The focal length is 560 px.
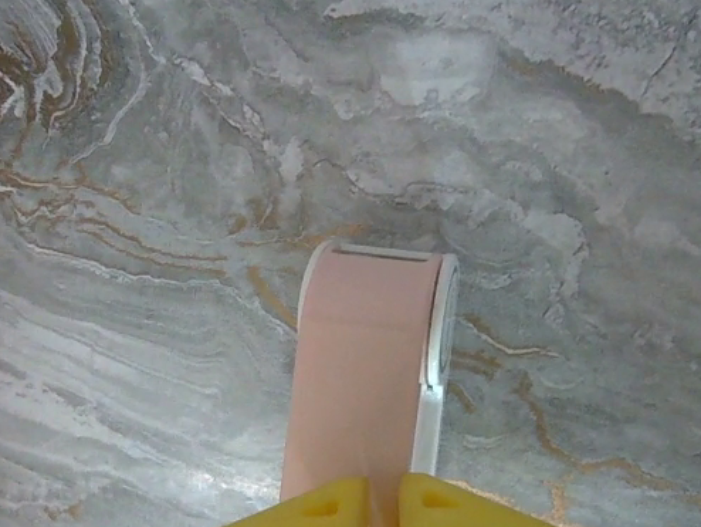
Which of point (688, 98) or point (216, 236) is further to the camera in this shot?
point (216, 236)

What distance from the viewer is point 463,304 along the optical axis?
120 mm

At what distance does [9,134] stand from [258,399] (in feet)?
0.32

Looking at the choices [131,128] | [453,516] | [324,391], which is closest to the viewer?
[453,516]

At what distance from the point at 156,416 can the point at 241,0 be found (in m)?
0.10

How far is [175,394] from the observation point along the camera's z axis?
141 mm

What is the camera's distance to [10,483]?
0.516 ft

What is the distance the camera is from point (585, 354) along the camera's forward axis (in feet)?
0.37

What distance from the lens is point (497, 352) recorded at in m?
0.12

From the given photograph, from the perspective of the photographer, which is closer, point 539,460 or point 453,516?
point 453,516

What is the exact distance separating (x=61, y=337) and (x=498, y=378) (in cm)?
11.4

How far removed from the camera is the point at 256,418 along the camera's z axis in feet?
0.44

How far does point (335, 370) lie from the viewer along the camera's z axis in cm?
9.6

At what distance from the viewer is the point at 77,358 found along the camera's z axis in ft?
0.49

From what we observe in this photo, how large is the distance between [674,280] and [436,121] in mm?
59

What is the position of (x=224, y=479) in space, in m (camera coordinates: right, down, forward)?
(-0.032, 0.055, 0.138)

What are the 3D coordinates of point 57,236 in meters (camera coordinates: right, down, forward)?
(-0.076, -0.007, 0.148)

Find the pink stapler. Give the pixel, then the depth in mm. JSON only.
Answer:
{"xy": [366, 379], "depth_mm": 95}
